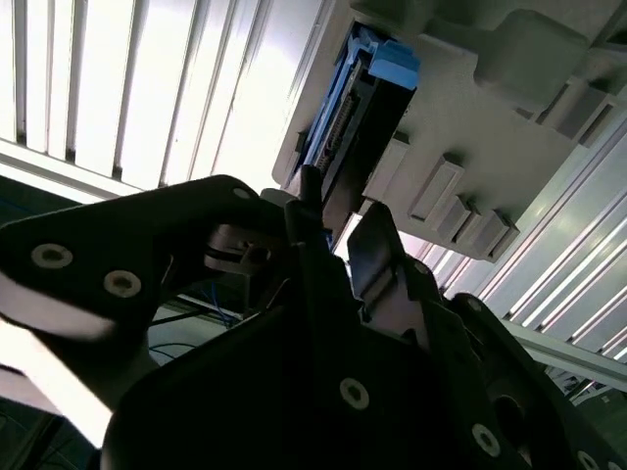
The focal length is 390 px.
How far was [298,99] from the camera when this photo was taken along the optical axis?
287mm

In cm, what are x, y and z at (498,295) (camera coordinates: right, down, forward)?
(18.2, 6.1, 37.8)

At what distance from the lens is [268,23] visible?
0.27 metres

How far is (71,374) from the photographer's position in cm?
6.5

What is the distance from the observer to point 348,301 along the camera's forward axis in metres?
0.09

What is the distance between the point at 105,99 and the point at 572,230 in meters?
0.40

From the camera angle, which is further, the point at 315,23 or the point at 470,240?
the point at 470,240

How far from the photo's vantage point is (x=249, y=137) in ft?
1.01

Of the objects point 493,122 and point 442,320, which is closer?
point 442,320

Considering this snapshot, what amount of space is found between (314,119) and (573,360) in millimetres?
389

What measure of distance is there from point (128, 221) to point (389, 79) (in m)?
0.09

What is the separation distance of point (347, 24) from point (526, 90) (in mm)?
153

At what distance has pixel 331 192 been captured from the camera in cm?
15.9

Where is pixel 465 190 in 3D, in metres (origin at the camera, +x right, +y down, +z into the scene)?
(0.124, -0.034, 0.314)

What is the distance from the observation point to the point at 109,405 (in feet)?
0.20

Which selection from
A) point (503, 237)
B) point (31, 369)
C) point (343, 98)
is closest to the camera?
point (31, 369)

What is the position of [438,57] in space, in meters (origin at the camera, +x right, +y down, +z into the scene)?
(0.086, -0.120, 0.264)

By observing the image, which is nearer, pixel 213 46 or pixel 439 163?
pixel 213 46

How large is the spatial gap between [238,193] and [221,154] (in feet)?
0.73

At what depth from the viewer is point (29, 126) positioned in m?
0.32

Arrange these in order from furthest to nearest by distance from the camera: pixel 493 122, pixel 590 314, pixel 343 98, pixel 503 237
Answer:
pixel 590 314 > pixel 503 237 > pixel 493 122 > pixel 343 98

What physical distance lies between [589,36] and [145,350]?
0.32 meters

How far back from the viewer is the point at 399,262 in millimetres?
118
